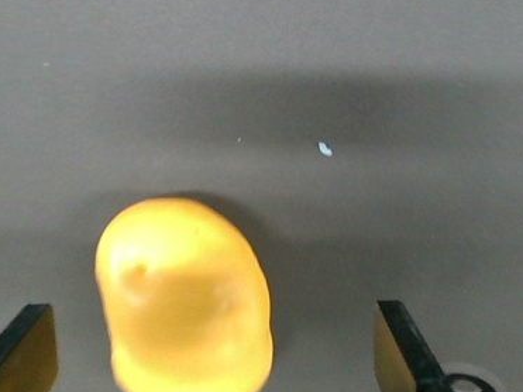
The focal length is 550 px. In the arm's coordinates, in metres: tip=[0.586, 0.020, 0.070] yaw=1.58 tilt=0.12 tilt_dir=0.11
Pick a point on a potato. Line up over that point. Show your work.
Potato: at (182, 313)
Spot straight below the gripper: (222, 273)
Gap right in the image ~ -0.015 m
Gap up in the image ~ -0.014 m
Image right, in the arm's axes = (cos(yaw), sin(yaw)) = (cos(1.58), sin(1.58)) = (-0.009, 1.000)
Image up, in the arm's axes = (-sin(yaw), cos(yaw)) = (-1.000, -0.009)
Move = gap right * image right + gap up * image up = -0.015 * (-0.009, 1.000) + (-0.014) * (-1.000, -0.009) = (0.014, -0.015) m
New position = tip + move = (0.586, 0.020) + (0.014, -0.015) = (0.600, 0.005) m
Distance to move = sqrt(0.014**2 + (-0.015)**2) = 0.021 m
Lined up to begin with (within 0.02 m)? 0.021 >= 0.02, so no
